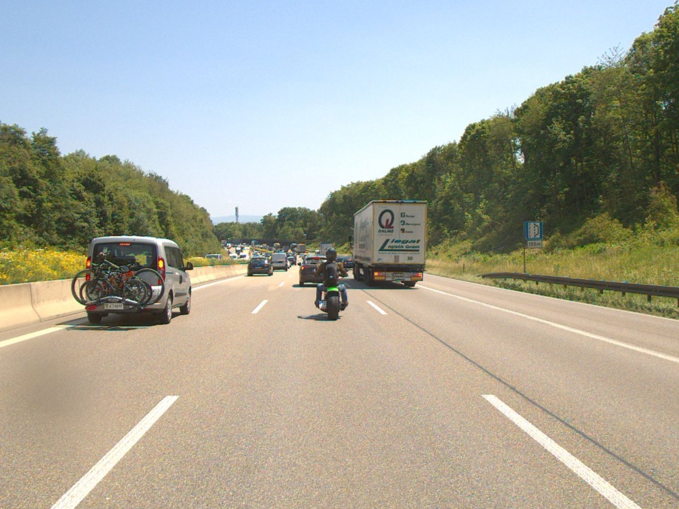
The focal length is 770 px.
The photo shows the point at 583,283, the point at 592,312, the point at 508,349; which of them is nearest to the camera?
the point at 508,349

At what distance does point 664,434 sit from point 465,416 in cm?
174

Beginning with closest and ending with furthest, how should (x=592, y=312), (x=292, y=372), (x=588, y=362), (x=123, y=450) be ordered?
1. (x=123, y=450)
2. (x=292, y=372)
3. (x=588, y=362)
4. (x=592, y=312)

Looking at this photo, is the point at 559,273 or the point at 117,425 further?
the point at 559,273

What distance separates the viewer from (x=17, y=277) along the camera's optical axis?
1674 cm

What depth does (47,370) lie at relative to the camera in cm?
990

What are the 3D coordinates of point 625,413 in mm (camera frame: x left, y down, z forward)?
(-2793, 1480, 7615)

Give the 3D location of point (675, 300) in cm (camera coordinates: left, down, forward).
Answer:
(-990, 129, 2296)

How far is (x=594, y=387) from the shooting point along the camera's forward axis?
362 inches

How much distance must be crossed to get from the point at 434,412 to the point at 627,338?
8232mm

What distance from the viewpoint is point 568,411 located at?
766 centimetres

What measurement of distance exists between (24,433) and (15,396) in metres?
1.67

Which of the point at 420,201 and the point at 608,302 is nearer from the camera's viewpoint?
the point at 608,302

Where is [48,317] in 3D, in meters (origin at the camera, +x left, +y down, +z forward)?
(6.48, 1.33, 17.14)

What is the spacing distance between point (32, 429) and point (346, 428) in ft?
8.94

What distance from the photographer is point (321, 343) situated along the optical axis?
13314mm

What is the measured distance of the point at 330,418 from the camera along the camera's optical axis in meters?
7.21

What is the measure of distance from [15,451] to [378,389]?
13.6 ft

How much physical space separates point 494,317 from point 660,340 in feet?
17.1

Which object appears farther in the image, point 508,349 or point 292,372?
point 508,349

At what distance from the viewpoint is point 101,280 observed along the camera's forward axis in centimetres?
1516

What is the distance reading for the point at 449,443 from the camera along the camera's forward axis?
6216mm

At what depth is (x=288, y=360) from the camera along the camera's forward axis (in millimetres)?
11156
